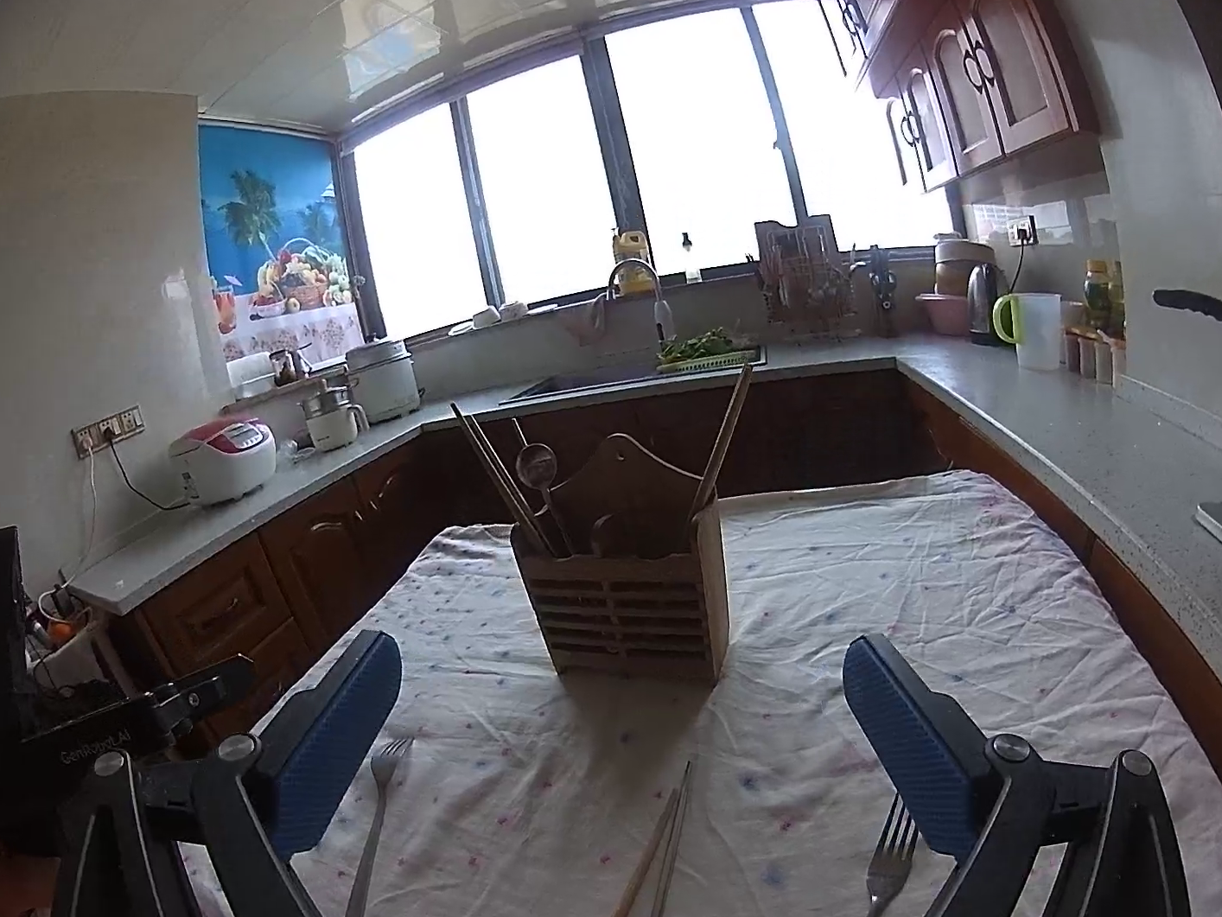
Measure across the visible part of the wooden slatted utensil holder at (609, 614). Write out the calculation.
True span ≈ 19.0 cm
Edge pixels: (610, 436), (626, 674)
Span in the image = √((626 − 610)² + (674 − 436)²) = 239 px
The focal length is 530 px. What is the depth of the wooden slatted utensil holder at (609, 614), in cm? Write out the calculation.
Distance from the camera = focal length × true span ÷ span in the image = 530 × 19.0 ÷ 239 = 42.1 cm
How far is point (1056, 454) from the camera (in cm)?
48.4
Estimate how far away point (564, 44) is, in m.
1.681
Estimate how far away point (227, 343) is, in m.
1.529
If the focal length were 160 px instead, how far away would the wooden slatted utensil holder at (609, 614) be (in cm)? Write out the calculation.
Distance from the camera = focal length × true span ÷ span in the image = 160 × 19.0 ÷ 239 = 12.7 cm
